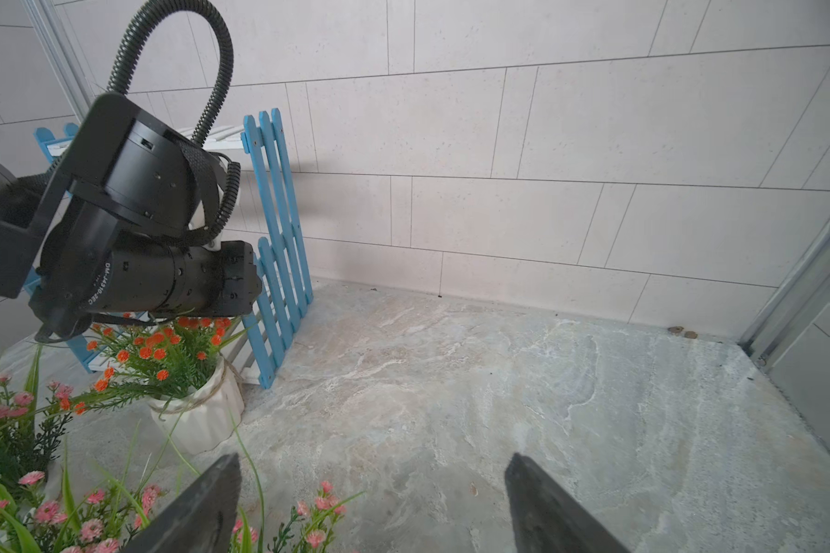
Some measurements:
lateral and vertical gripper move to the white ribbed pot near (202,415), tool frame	19.0 cm left, 17.9 cm down
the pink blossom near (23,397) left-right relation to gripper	Left
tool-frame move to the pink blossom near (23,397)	27.3 cm left, 8.8 cm down, 11.6 cm forward
